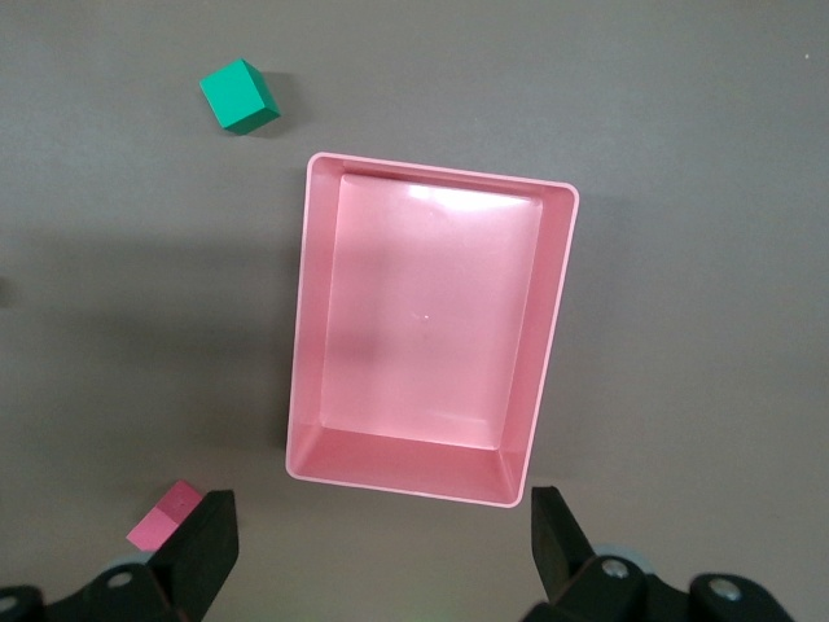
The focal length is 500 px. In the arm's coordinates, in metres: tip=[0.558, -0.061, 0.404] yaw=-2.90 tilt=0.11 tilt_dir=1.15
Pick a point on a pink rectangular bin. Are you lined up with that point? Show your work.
Pink rectangular bin: at (433, 268)
Spot straight below the gripper: (429, 291)
Offset right in the image ≈ 0.004 m
Offset up in the image ≈ 0.026 m
Image right, in the arm's axes = (cos(yaw), sin(yaw)) = (cos(-2.90), sin(-2.90)) = (-0.971, -0.239)
Image up, in the arm's axes = (-sin(yaw), cos(yaw)) = (0.239, -0.971)
Move = offset right × image right + offset up × image up = 0.004 × (-0.971, -0.239) + 0.026 × (0.239, -0.971) = (0.002, -0.026) m
Target = tip + move = (0.558, -0.061) + (0.002, -0.026) = (0.560, -0.087) m
Length of the move = √(0.002² + (-0.026)²) = 0.026 m
Lined up (within 0.02 m)? 0.026 ≥ 0.02, so no
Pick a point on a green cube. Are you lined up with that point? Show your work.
Green cube: at (237, 93)
Spot straight below the gripper: (429, 291)
Offset right in the image ≈ -0.182 m
Offset up in the image ≈ 0.203 m
Image right, in the arm's axes = (cos(yaw), sin(yaw)) = (cos(-2.90), sin(-2.90)) = (-0.971, -0.239)
Image up, in the arm's axes = (-sin(yaw), cos(yaw)) = (0.239, -0.971)
Move = offset right × image right + offset up × image up = -0.182 × (-0.971, -0.239) + 0.203 × (0.239, -0.971) = (0.225, -0.154) m
Target = tip + move = (0.558, -0.061) + (0.225, -0.154) = (0.783, -0.215) m
Length of the move = √(0.225² + (-0.154)²) = 0.273 m
Lined up (within 0.02 m)? 0.273 ≥ 0.02, so no
